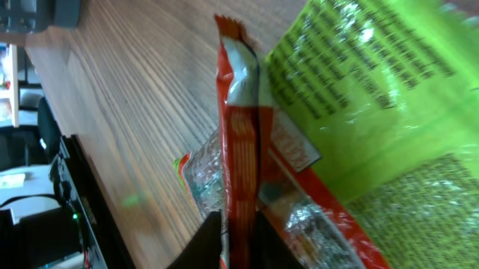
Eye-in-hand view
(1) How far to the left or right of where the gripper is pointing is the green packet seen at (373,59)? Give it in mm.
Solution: 46 millimetres to the right or so.
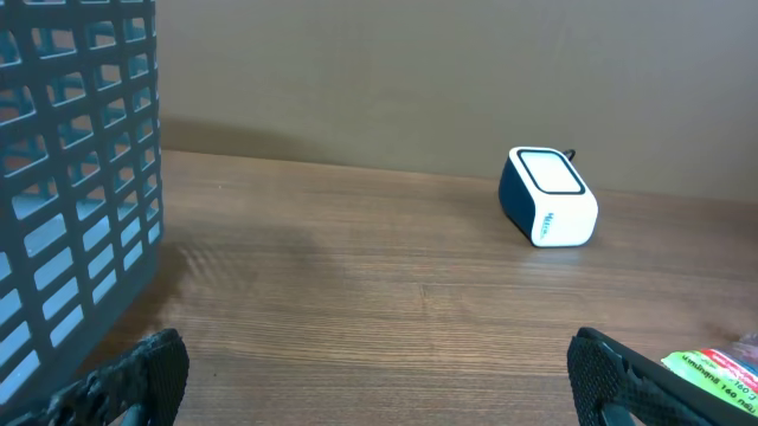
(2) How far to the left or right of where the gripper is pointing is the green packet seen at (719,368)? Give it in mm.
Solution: 273 millimetres to the right or so.
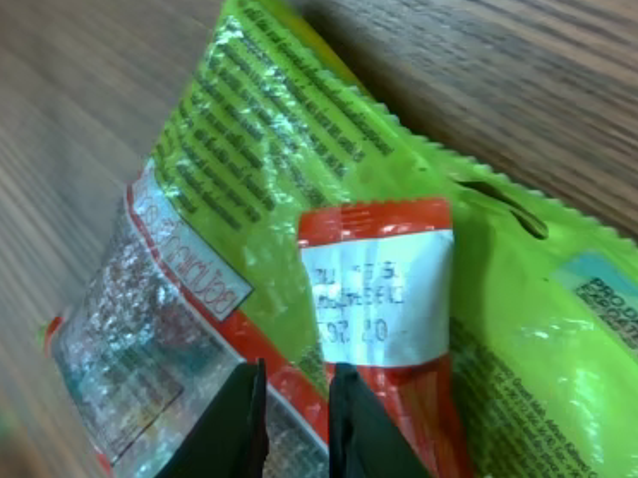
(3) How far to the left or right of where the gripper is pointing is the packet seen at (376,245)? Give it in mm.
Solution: 16 millimetres to the right or so.
